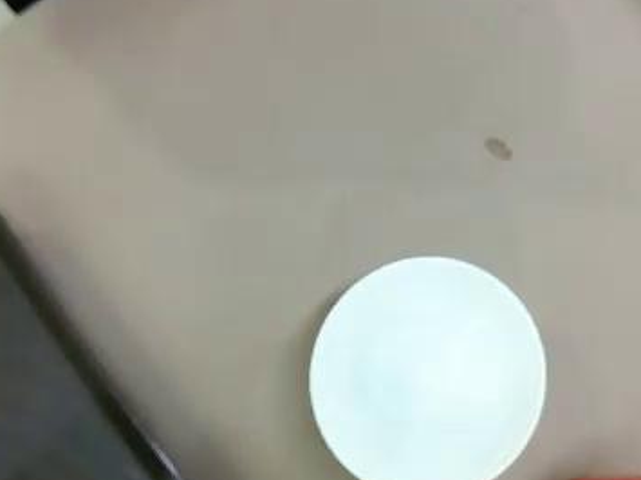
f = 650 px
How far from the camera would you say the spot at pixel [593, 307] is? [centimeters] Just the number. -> 35.1
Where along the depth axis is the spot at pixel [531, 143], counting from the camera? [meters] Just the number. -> 0.363
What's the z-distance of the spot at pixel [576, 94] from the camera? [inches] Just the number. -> 14.6
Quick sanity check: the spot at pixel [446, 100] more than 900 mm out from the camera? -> nope
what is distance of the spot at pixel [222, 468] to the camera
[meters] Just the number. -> 0.322
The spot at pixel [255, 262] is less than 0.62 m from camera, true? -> yep
